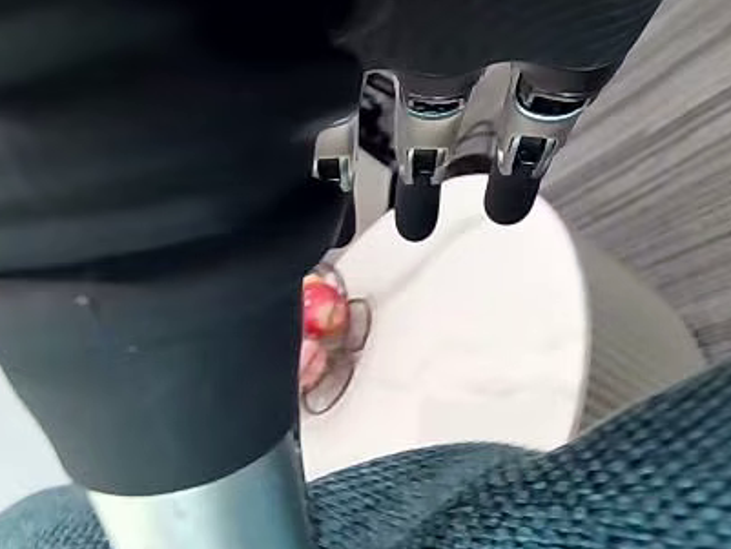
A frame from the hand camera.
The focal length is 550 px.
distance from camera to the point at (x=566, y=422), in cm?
Looks like 41.0 centimeters.
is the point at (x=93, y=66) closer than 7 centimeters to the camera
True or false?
True.
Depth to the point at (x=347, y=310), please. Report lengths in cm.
It's roughly 74.0 centimeters from the lens.
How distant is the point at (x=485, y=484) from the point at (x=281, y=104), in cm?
About 5.7 centimeters apart.
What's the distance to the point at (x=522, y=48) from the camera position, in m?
It's 0.078 meters away.
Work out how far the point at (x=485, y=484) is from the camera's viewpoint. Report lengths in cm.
It's about 7.6 centimeters away.
